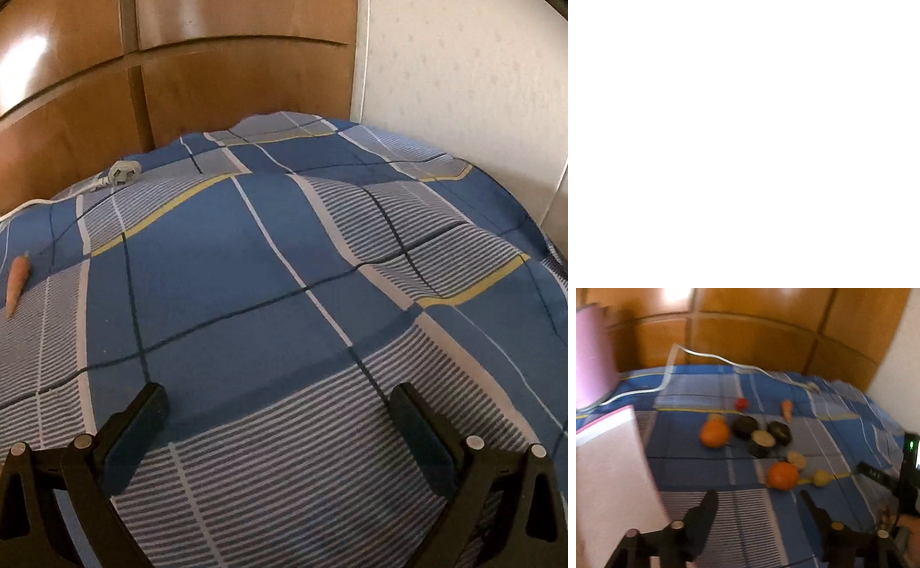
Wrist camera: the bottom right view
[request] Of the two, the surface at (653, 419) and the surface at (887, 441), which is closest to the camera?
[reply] surface at (653, 419)
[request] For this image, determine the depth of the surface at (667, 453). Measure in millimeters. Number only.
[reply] 215
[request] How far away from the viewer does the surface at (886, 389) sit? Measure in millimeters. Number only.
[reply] 537
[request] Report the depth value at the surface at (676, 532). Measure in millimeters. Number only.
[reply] 61
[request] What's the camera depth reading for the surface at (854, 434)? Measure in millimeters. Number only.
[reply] 347
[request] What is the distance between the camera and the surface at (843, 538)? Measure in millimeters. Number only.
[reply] 54
